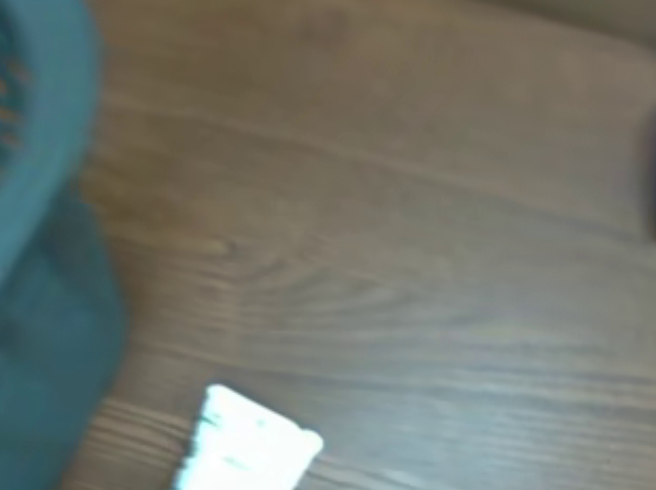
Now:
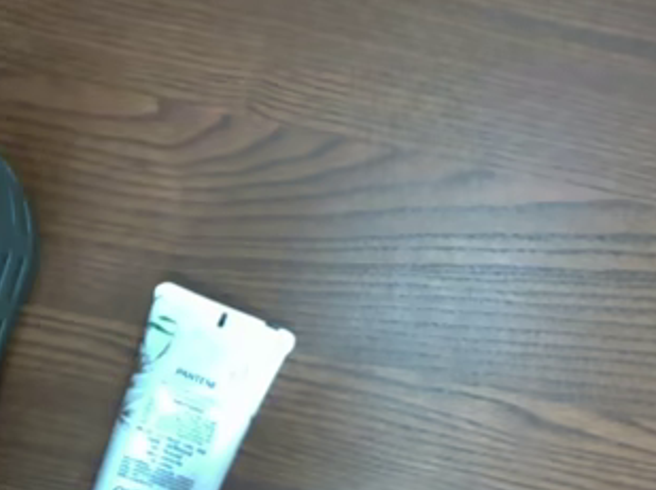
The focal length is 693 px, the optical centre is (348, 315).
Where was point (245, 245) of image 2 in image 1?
[286, 361]
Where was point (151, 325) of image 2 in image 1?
[203, 419]
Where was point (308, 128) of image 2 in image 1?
[344, 274]
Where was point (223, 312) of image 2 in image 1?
[264, 413]
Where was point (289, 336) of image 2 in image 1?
[318, 438]
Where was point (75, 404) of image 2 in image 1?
[131, 484]
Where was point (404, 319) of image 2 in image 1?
[413, 431]
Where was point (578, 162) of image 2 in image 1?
[558, 314]
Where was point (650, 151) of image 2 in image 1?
[616, 309]
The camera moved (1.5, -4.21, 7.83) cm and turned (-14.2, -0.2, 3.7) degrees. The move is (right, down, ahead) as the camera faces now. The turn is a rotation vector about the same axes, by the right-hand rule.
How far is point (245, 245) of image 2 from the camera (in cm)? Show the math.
Match in image 1: (286, 361)
Lens distortion: small
Without the rotation = (286, 361) rotated by (14.2, 0.2, -3.7) degrees = (285, 192)
Disparity in y = 192 - 245 = -53 px
Pixels from centre = 192 - 315 = -123 px
Depth = (focal length * move down - pixels from centre * move ahead) / disparity = (693 * (-4.21) - (-123) * 7.83) / (-53) = (-2917.53 - (-963.09)) / (-53) = -1954.44 / (-53) = 36.9 cm
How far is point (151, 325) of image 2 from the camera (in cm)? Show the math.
Match in image 1: (203, 419)
Lens distortion: small
Without the rotation = (203, 419) rotated by (14.2, 0.2, -3.7) degrees = (208, 255)
Disparity in y = 255 - 325 = -70 px
Pixels from centre = 255 - 315 = -60 px
Depth = (focal length * move down - pixels from centre * move ahead) / disparity = (693 * (-4.21) - (-60) * 7.83) / (-70) = (-2917.53 - (-469.8)) / (-70) = -2447.73 / (-70) = 35.0 cm
